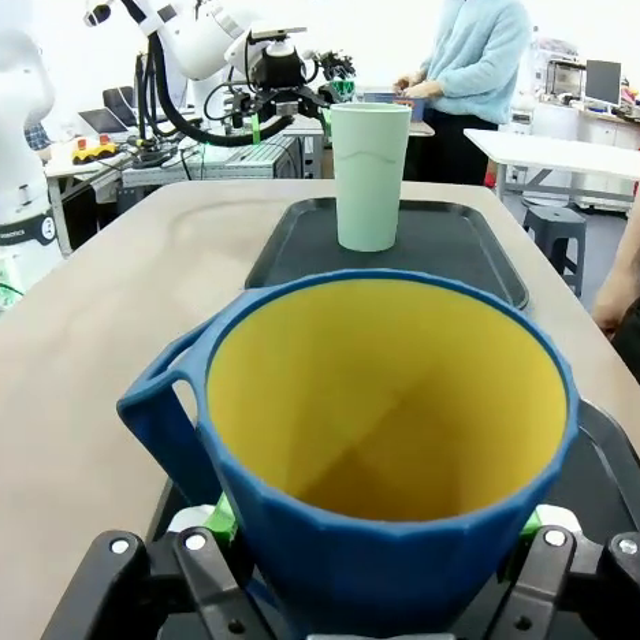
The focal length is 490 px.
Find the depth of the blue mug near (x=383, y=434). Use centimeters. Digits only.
14.7
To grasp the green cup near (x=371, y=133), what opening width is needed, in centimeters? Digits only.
7.3
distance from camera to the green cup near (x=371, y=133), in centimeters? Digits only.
47.8
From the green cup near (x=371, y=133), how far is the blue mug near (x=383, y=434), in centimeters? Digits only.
40.1
